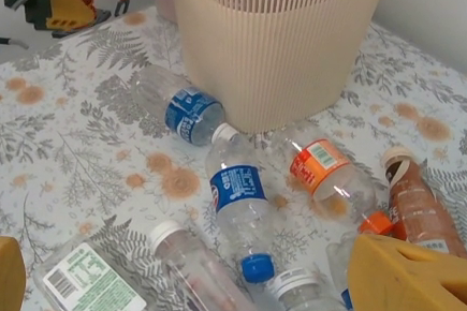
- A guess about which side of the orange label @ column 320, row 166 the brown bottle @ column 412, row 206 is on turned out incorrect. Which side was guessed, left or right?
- Left.
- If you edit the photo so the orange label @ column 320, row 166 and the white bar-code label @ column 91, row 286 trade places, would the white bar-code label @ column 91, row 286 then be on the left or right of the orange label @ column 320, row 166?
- Right.
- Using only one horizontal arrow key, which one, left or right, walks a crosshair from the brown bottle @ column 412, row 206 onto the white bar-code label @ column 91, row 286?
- Left.
